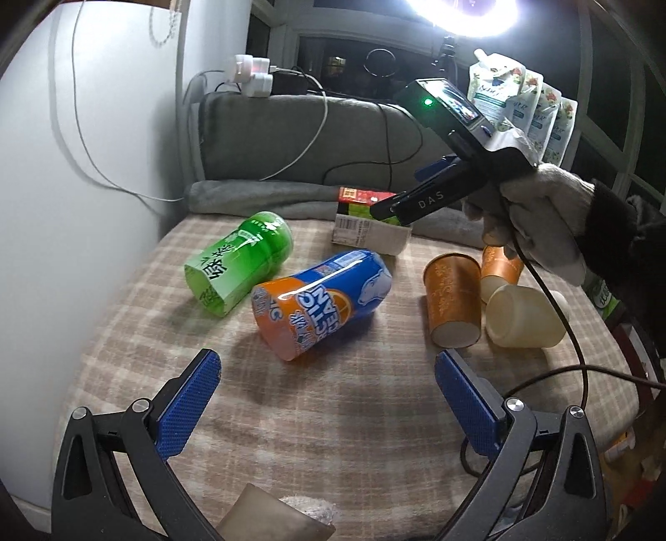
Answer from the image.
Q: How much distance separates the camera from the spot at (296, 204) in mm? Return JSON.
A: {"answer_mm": 391}
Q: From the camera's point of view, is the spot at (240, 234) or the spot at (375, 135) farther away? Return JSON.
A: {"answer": "spot at (375, 135)"}
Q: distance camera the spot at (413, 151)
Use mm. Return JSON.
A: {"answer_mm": 361}
